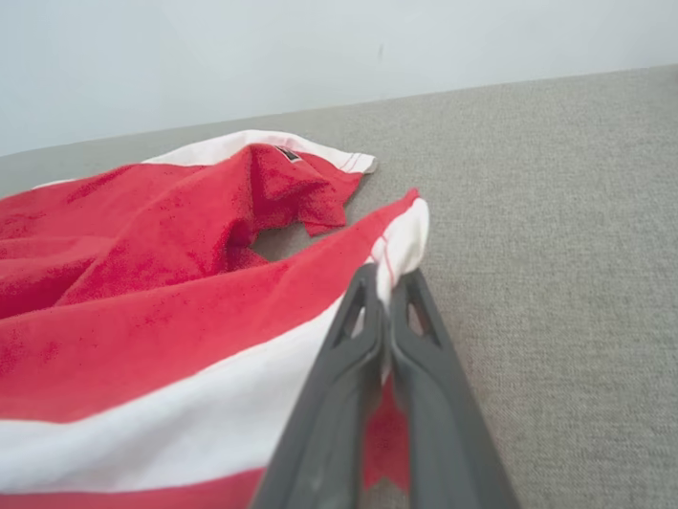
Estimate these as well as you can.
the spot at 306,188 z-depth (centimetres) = 26.6
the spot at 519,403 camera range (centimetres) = 15.9
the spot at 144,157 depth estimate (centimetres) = 42.3
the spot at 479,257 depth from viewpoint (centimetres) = 21.6
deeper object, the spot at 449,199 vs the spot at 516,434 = spot at 449,199
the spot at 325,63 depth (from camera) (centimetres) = 59.9
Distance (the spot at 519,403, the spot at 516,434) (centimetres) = 1.2
